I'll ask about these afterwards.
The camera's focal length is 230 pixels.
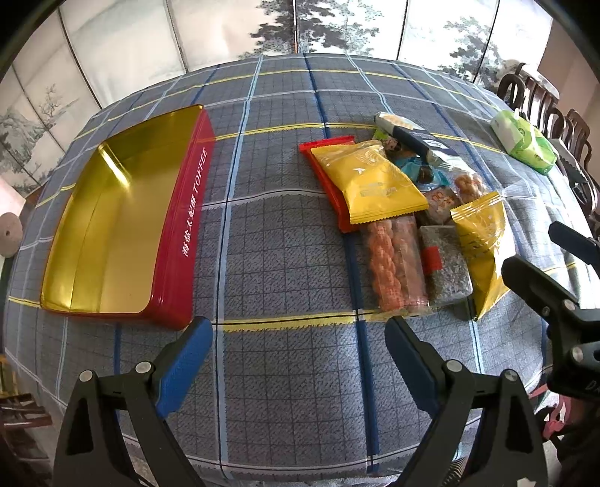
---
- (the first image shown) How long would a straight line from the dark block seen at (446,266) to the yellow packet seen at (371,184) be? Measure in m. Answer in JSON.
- {"result_m": 0.08}
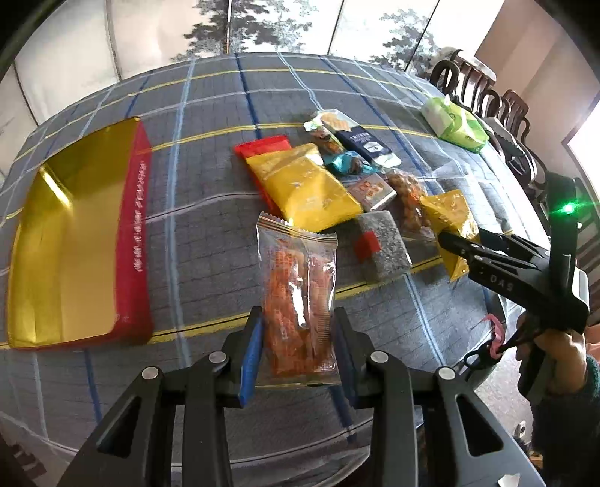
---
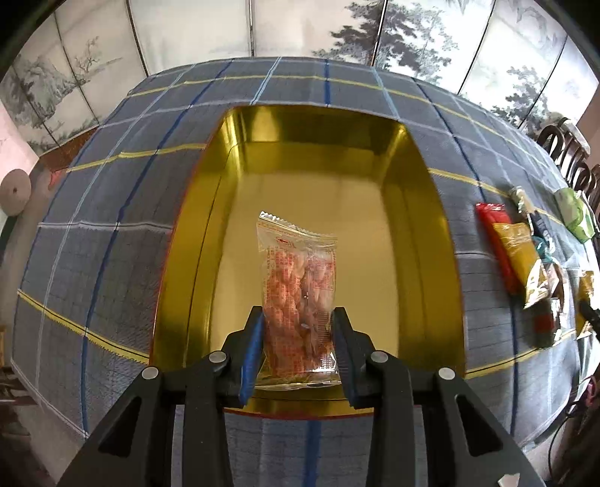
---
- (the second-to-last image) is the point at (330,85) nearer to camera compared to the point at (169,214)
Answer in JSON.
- {"result": false}
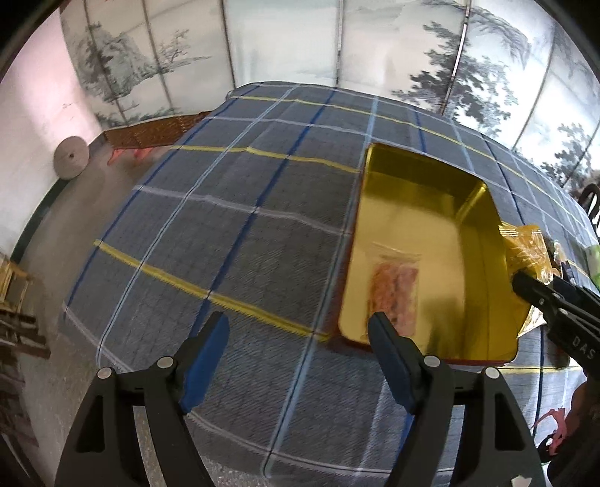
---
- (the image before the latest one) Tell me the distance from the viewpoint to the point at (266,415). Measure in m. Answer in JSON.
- {"result_m": 0.09}
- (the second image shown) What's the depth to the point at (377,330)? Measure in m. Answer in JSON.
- {"result_m": 0.18}
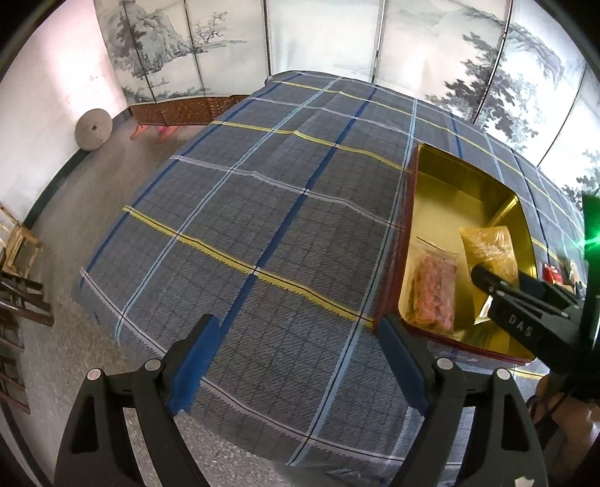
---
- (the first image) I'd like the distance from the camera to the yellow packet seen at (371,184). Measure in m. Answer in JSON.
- {"result_m": 0.17}
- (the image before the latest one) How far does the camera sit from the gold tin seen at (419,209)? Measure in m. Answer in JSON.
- {"result_m": 0.26}
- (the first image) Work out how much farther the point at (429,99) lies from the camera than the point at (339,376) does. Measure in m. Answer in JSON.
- {"result_m": 0.16}
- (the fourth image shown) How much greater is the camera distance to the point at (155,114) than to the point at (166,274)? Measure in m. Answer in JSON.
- {"result_m": 0.88}
